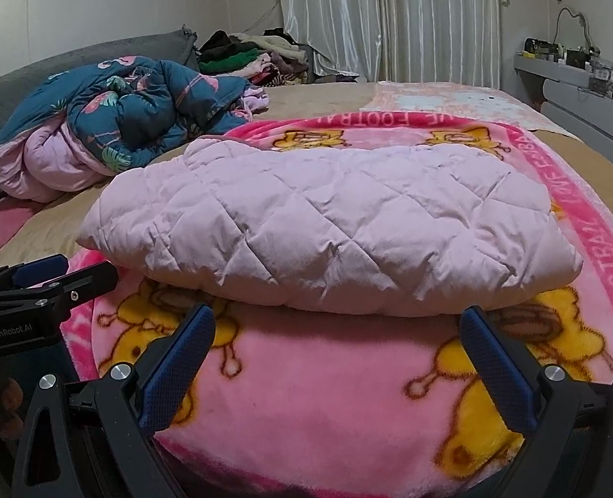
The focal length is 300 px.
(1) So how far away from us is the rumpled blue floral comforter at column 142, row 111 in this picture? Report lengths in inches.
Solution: Around 32.9 inches
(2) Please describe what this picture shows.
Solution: A robot gripper is in front of a pale quilted comforter lying on a pink blanket with yellow cartoon figures, with more bedding and a pile of clothes behind it.
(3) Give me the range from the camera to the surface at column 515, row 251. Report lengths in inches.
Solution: Around 8.1 inches
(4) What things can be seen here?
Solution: Folded quilt, pink blanket, floral comforter, clothes pile, curtains, gripper
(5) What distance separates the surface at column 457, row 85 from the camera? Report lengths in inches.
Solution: Around 57.6 inches
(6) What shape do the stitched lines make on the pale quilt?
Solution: The stitched lines make diamond shapes.
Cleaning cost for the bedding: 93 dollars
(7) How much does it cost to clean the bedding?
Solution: Cleaning the bedding costs 93 dollars.
